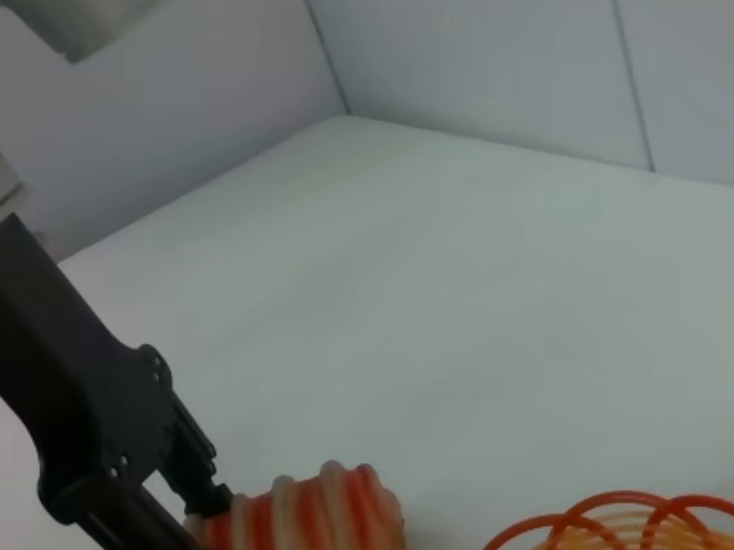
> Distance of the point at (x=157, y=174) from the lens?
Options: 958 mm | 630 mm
958 mm
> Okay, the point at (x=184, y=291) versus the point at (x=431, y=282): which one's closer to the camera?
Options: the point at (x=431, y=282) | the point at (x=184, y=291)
the point at (x=431, y=282)
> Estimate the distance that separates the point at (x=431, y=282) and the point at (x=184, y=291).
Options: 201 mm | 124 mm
201 mm
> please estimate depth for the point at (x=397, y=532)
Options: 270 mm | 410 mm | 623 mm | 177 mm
410 mm
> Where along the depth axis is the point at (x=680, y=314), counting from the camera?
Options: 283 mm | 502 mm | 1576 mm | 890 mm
502 mm
